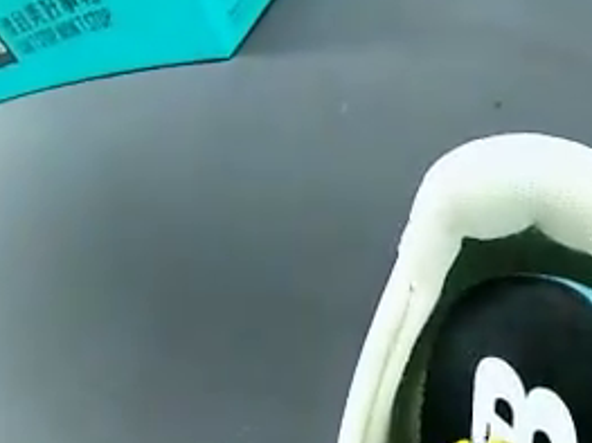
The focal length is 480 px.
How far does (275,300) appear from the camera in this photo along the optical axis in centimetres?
20.7

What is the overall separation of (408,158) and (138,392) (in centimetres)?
17.2

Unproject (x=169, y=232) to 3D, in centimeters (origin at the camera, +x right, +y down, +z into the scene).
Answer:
(-6.9, 0.5, 24.9)

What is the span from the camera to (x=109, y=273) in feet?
0.835

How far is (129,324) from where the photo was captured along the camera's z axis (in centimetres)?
23.3

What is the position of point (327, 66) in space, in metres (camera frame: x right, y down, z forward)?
(0.014, -0.090, 0.267)

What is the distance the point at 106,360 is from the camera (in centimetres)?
22.9

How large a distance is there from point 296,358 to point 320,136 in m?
0.112

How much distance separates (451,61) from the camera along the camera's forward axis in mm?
239

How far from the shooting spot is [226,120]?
0.274 meters

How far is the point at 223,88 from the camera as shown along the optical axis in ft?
0.950

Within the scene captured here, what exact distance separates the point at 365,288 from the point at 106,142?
220 mm

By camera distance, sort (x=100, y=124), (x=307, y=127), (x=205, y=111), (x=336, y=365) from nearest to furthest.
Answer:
(x=336, y=365)
(x=307, y=127)
(x=205, y=111)
(x=100, y=124)

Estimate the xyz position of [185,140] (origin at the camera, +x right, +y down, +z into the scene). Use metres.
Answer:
(-0.069, -0.048, 0.279)

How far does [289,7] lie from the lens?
31.3cm

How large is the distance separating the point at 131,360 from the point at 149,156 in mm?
122

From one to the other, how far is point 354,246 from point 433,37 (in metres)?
0.137

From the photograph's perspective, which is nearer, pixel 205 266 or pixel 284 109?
pixel 205 266

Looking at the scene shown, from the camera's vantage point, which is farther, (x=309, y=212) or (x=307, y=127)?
(x=307, y=127)

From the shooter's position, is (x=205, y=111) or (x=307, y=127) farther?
(x=205, y=111)

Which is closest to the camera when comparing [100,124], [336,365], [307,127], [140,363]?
[336,365]

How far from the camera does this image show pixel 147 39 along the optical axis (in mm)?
306

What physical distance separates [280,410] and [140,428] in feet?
0.251
